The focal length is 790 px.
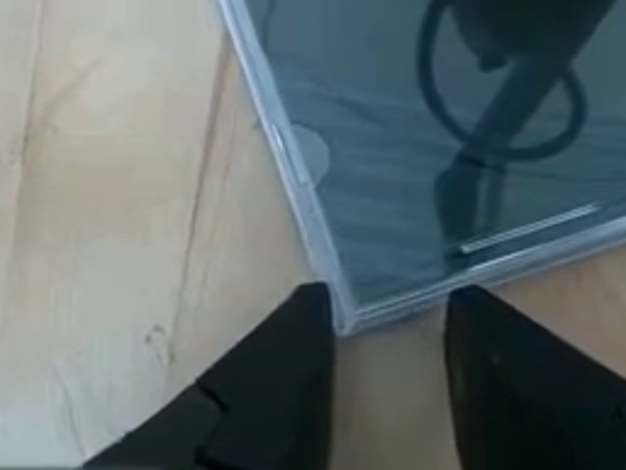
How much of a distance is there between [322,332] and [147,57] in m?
0.050

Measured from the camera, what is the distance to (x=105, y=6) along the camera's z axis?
0.116 m

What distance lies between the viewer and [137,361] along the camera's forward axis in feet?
0.352

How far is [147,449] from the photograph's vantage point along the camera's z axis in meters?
0.064

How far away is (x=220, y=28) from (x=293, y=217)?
0.103ft

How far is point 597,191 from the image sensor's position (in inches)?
4.30

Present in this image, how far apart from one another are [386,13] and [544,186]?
3.5 centimetres

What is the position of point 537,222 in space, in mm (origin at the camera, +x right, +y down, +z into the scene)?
(31, -2, 108)

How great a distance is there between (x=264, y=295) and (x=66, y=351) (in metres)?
0.028

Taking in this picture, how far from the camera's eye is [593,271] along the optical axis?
0.106m

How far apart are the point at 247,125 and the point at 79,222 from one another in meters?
0.027

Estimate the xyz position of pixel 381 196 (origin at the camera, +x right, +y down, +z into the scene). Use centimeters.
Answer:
(0.9, -0.5, 10.8)

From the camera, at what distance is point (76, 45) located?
0.117m

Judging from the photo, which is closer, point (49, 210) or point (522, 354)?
point (522, 354)

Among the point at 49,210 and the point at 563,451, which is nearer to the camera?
the point at 563,451

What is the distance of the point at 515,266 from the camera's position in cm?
10.6

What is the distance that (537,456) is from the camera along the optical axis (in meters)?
0.072

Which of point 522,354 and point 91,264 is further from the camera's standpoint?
point 91,264

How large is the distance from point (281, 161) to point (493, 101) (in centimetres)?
3.2

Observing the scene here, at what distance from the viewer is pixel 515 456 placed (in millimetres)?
78

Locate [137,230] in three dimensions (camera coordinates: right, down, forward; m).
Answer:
(-0.024, -0.001, 0.108)
